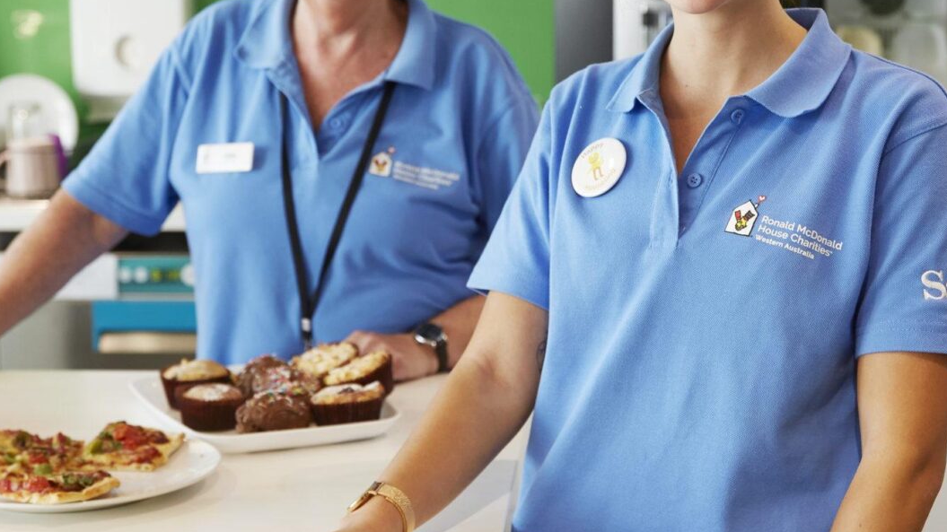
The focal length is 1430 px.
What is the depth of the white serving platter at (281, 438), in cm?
147.5
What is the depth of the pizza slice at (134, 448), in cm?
139.1
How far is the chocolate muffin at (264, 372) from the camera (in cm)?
158.0
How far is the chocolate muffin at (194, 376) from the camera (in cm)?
156.4
